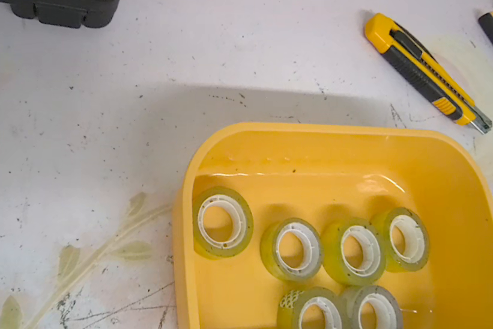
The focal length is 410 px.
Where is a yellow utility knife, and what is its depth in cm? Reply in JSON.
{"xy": [394, 41], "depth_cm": 38.2}
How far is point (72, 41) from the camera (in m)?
0.30
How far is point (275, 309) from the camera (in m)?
0.29
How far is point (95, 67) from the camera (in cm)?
30.0
